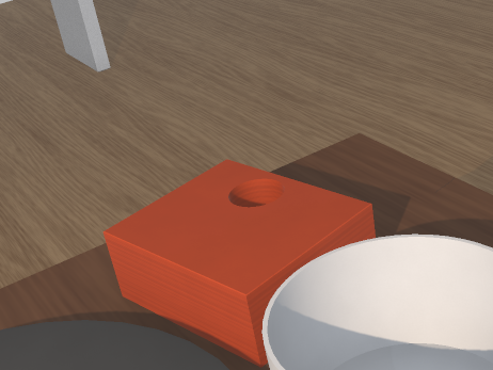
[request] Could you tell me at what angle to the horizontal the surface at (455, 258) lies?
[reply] Approximately 88°
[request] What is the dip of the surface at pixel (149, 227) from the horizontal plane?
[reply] Approximately 0°
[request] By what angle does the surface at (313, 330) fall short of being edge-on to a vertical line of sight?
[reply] Approximately 6°
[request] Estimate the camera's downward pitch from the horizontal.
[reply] Approximately 28°
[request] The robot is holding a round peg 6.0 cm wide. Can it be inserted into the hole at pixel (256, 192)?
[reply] Nope
